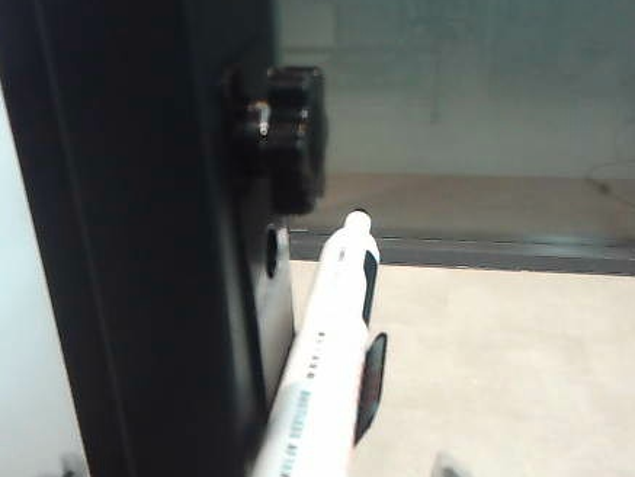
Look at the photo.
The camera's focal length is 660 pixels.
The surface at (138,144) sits 3 inches from the camera.
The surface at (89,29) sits 3 inches from the camera.
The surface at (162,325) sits 4 inches from the camera.
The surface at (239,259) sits 4 inches from the camera.
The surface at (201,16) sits 3 inches from the camera.
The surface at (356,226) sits 7 inches from the camera.
